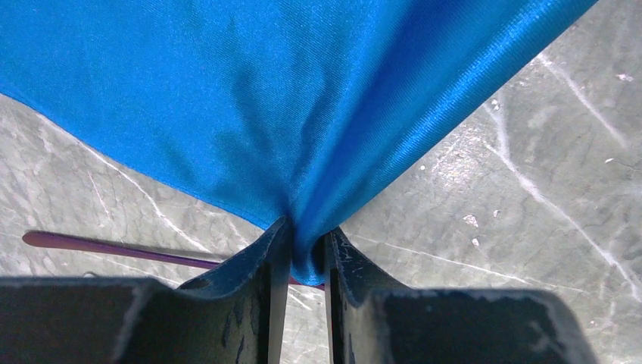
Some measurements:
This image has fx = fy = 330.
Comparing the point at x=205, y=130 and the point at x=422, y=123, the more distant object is the point at x=205, y=130.
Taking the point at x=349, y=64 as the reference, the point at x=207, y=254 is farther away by 2.7 inches.
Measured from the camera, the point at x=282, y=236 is 4.6 inches away.
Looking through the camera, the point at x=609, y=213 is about 4.9 inches away.
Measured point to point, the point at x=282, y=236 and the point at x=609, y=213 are 4.9 inches apart.
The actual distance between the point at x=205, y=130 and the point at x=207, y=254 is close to 3.0 inches.
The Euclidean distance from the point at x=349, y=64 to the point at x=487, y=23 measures 1.6 inches.
